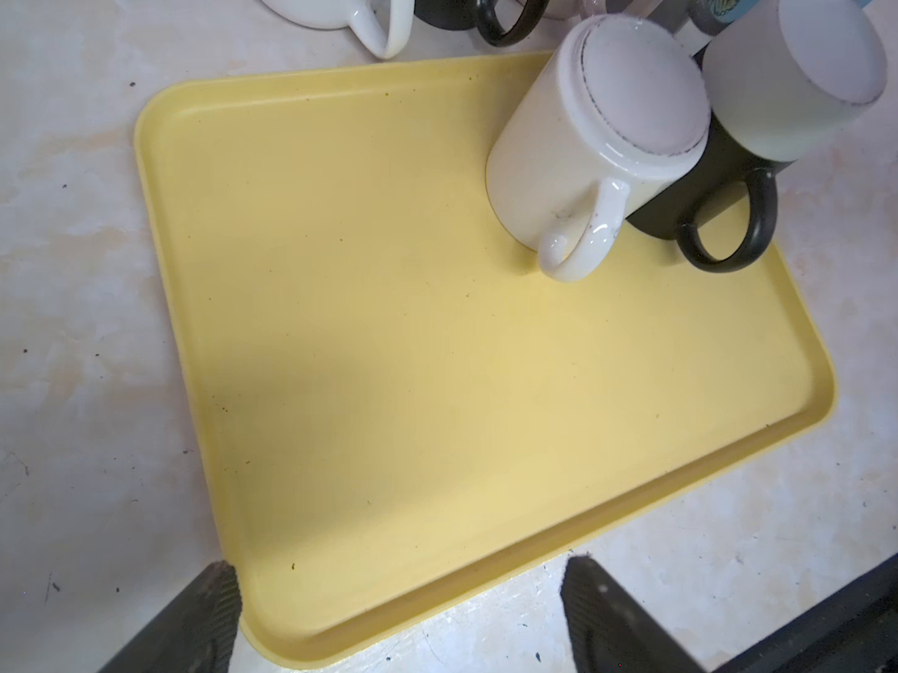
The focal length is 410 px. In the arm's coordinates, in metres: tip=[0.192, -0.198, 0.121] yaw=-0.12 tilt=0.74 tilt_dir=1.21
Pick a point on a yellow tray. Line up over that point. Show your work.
Yellow tray: pixel (439, 384)
Going straight down, the gripper lands at: (345, 526)
Error right in the image ≈ 0.049 m
Error up in the image ≈ 0.066 m
Image right, in the arm's axes = (cos(yaw), sin(yaw)) = (cos(-0.12), sin(-0.12)) = (0.993, -0.120)
Image up, in the arm's axes = (-sin(yaw), cos(yaw)) = (0.120, 0.993)
Move = error right × image right + error up × image up = 0.049 × (0.993, -0.120) + 0.066 × (0.120, 0.993) = (0.057, 0.060) m
New position = tip + move = (0.192, -0.198) + (0.057, 0.060) = (0.249, -0.138) m
Length of the move = √(0.057² + 0.060²) = 0.083 m
Lined up before the move (within 0.02 m)? 0.083 ≥ 0.02, so no
